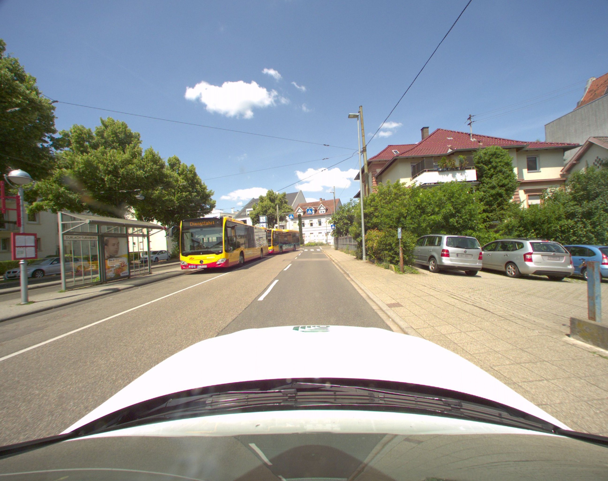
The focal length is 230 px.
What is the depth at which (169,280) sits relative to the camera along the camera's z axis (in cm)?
1027

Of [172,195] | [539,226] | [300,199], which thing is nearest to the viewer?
[539,226]

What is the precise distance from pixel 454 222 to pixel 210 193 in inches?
1175

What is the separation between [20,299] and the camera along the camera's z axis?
7.67 meters

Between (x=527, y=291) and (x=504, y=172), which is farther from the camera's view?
(x=504, y=172)

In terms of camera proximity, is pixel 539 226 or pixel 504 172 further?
pixel 504 172

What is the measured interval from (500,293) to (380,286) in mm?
2896

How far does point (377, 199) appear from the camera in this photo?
13.6m

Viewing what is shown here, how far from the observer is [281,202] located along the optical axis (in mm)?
44051

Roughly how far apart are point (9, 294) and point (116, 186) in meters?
14.7

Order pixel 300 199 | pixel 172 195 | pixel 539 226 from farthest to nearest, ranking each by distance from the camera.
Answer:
pixel 300 199, pixel 172 195, pixel 539 226

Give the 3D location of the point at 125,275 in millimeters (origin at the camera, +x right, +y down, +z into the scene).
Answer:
(-8326, 1645, 10337)

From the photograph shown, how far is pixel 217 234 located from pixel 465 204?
1388 centimetres

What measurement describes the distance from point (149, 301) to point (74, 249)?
15.5 ft

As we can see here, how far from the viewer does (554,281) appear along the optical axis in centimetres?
865

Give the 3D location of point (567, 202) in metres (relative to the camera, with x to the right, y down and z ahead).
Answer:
(15.35, -2.15, 13.47)

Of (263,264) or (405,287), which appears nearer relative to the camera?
(405,287)

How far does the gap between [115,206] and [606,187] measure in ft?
123

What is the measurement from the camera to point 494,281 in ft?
25.2

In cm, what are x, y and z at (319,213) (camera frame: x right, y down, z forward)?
(308, -703, 6395)

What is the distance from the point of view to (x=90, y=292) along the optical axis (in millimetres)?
7822

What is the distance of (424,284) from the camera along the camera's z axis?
6.71 meters

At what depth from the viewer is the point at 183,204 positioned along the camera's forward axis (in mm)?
29931
